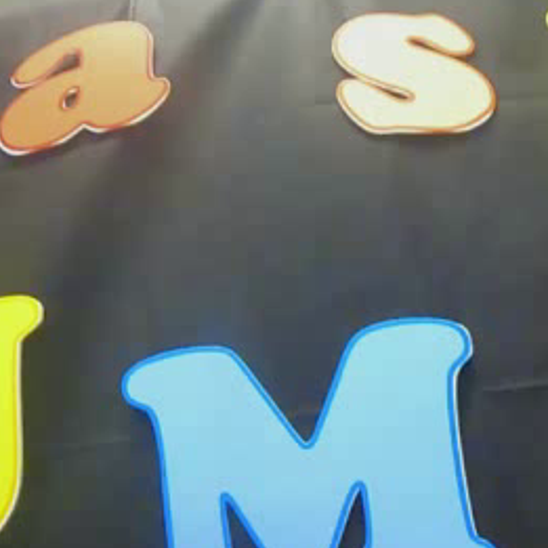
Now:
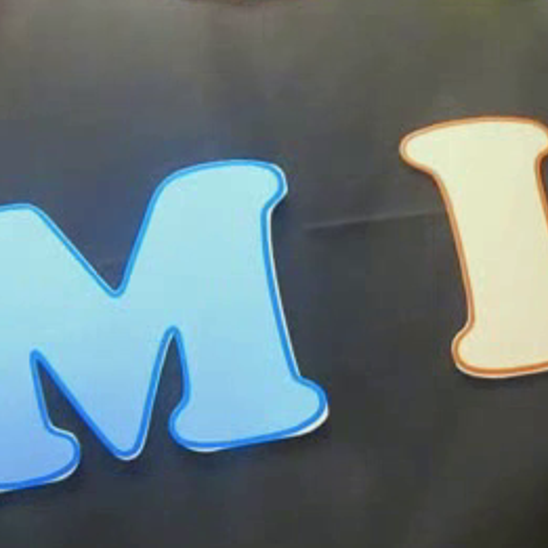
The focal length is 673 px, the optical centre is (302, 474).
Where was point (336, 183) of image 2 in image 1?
[517, 343]
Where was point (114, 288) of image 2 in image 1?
[305, 439]
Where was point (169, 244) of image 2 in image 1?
[359, 400]
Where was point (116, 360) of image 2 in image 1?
[303, 508]
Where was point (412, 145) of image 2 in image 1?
out of view
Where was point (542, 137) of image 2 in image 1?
out of view
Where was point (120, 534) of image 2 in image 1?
out of view
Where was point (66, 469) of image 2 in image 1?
out of view
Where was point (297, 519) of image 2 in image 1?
out of view
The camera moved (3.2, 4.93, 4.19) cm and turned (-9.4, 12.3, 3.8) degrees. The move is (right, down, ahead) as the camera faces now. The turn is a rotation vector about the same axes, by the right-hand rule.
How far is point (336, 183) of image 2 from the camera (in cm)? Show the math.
In image 1: (517, 343)
Lens distortion: too large to triangulate
Depth ≈ 56.5 cm
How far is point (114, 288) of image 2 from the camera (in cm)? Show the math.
In image 1: (305, 439)
Lens distortion: too large to triangulate
Depth ≈ 55.8 cm
